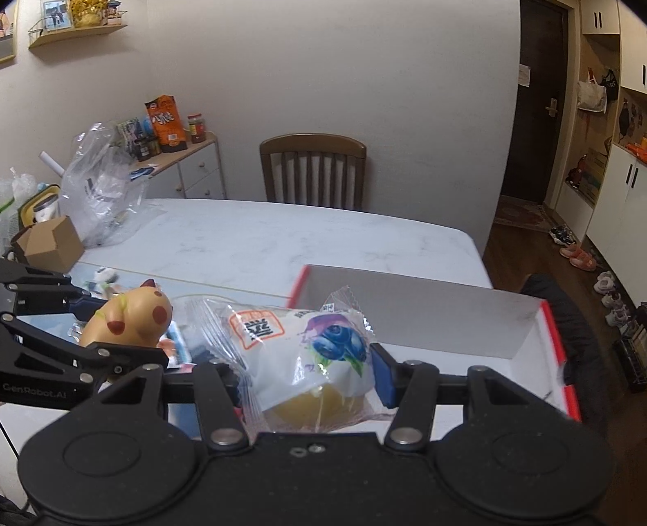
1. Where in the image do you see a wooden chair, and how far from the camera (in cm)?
column 312, row 170, 128 centimetres
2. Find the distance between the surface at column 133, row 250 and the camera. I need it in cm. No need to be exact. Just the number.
57
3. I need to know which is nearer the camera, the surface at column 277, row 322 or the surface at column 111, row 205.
surface at column 277, row 322
